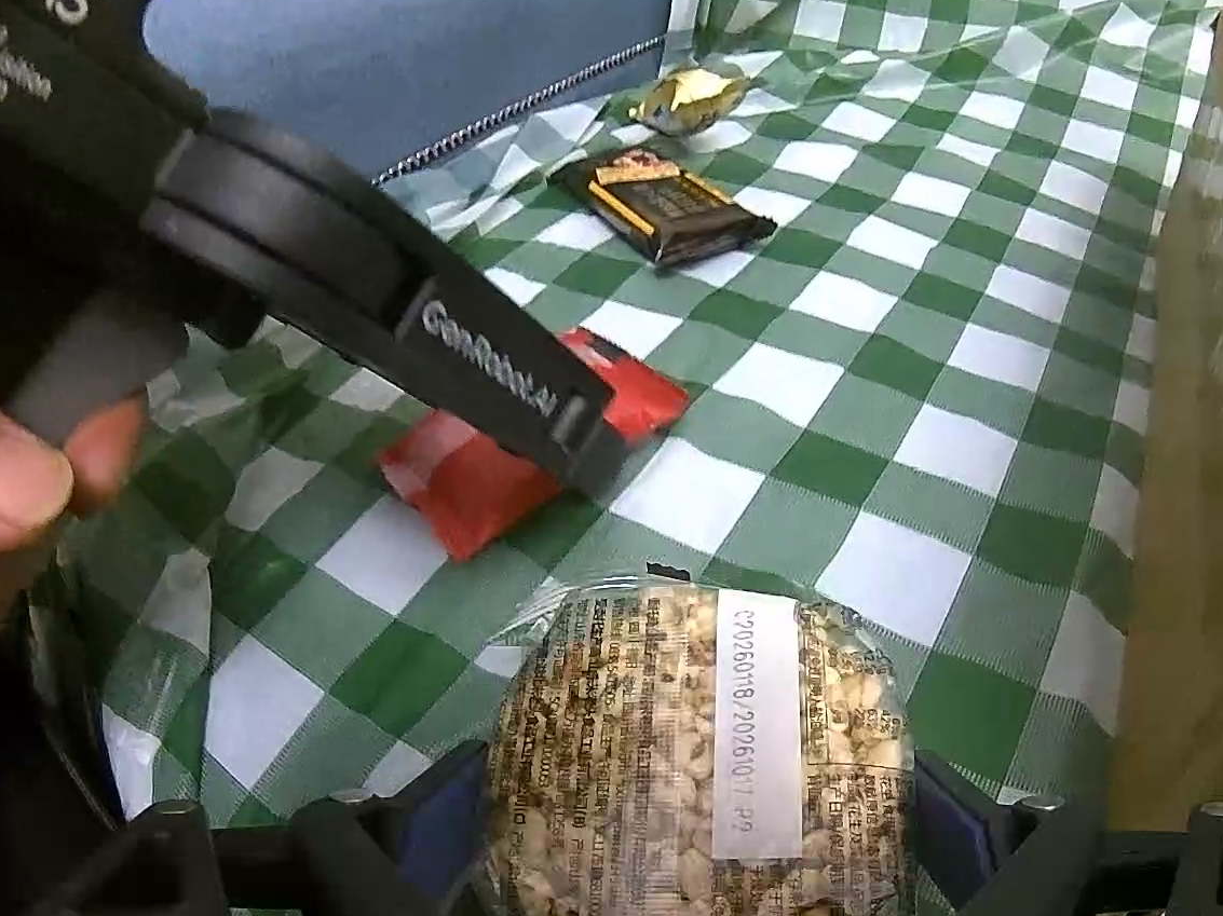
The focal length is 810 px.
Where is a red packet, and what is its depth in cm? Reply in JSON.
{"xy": [446, 467], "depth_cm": 21.0}
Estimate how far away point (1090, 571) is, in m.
0.201
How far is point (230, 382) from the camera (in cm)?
23.7
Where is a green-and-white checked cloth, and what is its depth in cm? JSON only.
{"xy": [974, 43], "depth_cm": 38.7}
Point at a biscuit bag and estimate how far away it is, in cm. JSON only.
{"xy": [704, 754], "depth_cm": 10.9}
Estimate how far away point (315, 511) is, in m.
0.218
